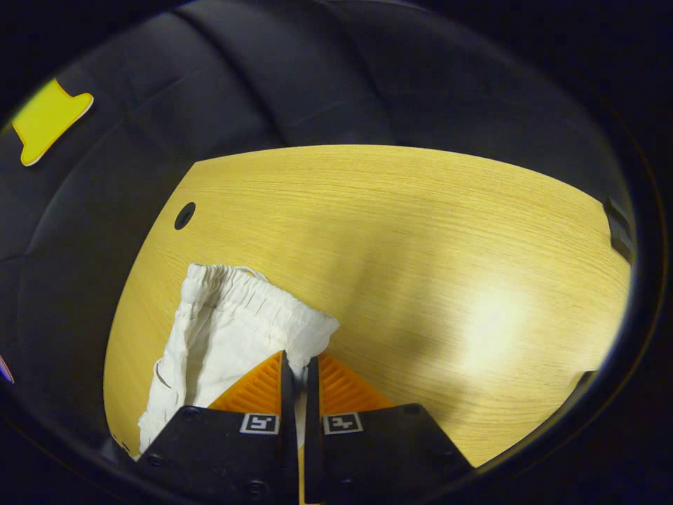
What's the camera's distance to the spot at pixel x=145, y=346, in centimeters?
20.2 centimeters

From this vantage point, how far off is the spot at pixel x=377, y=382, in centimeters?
11.7 centimeters

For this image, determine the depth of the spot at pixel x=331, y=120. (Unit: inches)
18.8 inches

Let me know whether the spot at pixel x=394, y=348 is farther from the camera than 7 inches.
no

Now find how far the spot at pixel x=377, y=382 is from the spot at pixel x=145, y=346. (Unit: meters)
0.307 meters

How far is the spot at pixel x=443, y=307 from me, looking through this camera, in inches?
5.0 inches

